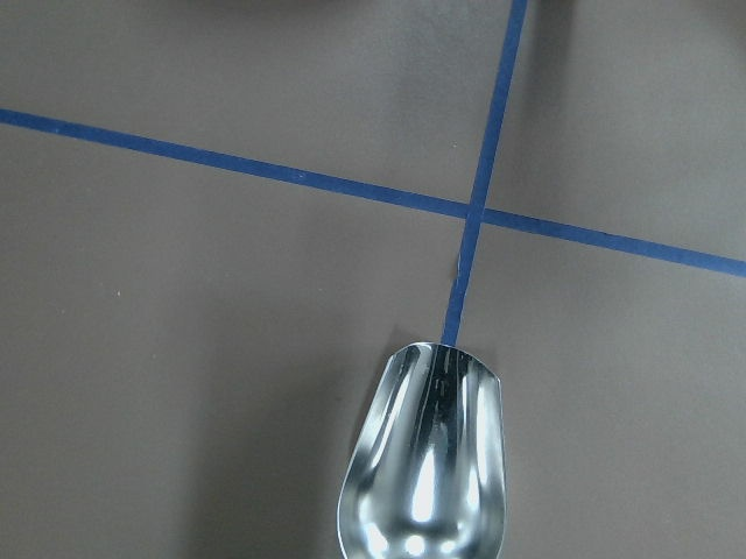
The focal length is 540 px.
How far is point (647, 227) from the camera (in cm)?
35.3
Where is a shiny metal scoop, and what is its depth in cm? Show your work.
Location: (423, 489)
Edge pixels: (354, 450), (502, 450)
Size in the image = 502 − 354 = 148 px
True size ≈ 9.0 cm
Distance = focal length × true size / size in the image = 540 × 9.0 / 148 = 32.8 cm
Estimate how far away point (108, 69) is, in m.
0.36
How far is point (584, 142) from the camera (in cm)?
35.7
